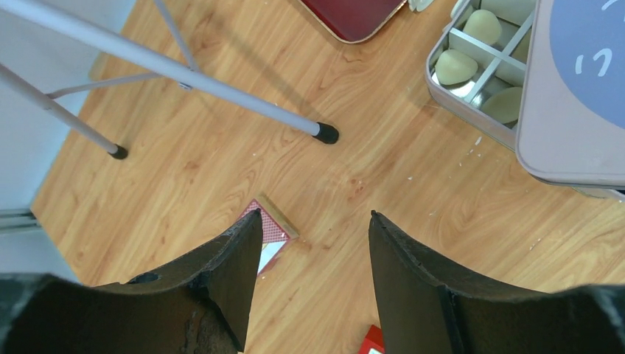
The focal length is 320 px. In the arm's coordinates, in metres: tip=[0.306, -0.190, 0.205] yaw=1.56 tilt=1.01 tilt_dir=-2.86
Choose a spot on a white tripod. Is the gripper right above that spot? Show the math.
White tripod: pixel (217, 88)
Going straight down, the gripper lands at: (392, 207)
Error right in the image ≈ -0.116 m
Error up in the image ≈ 0.096 m
Image right, in the arm's axes = (cos(yaw), sin(yaw)) = (cos(1.56), sin(1.56)) = (0.011, 1.000)
Image up, in the arm's axes = (-sin(yaw), cos(yaw)) = (-1.000, 0.011)
Move = error right * image right + error up * image up = -0.116 * (0.011, 1.000) + 0.096 * (-1.000, 0.011) = (-0.097, -0.115) m
Goal = tip + move = (0.306, -0.190) + (-0.097, -0.115) = (0.209, -0.305) m
Length of the move = sqrt((-0.097)^2 + (-0.115)^2) = 0.150 m
Lined up (within 0.02 m)? 0.150 >= 0.02, so no
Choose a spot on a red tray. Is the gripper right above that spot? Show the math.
Red tray: pixel (352, 18)
Going straight down, the gripper lands at: (392, 207)
Error right in the image ≈ -0.040 m
Error up in the image ≈ 0.200 m
Image right, in the arm's axes = (cos(yaw), sin(yaw)) = (cos(1.56), sin(1.56)) = (0.011, 1.000)
Image up, in the arm's axes = (-sin(yaw), cos(yaw)) = (-1.000, 0.011)
Move = error right * image right + error up * image up = -0.040 * (0.011, 1.000) + 0.200 * (-1.000, 0.011) = (-0.200, -0.038) m
Goal = tip + move = (0.306, -0.190) + (-0.200, -0.038) = (0.106, -0.228) m
Length of the move = sqrt((-0.200)^2 + (-0.038)^2) = 0.204 m
Lined up (within 0.02 m)? 0.204 >= 0.02, so no
